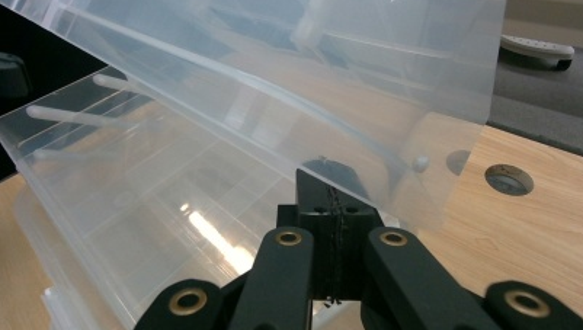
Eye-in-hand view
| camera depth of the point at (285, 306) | 5 cm |
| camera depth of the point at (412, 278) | 6 cm |
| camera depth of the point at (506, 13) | 110 cm |
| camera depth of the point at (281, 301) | 5 cm |
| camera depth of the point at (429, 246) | 31 cm |
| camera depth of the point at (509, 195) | 35 cm |
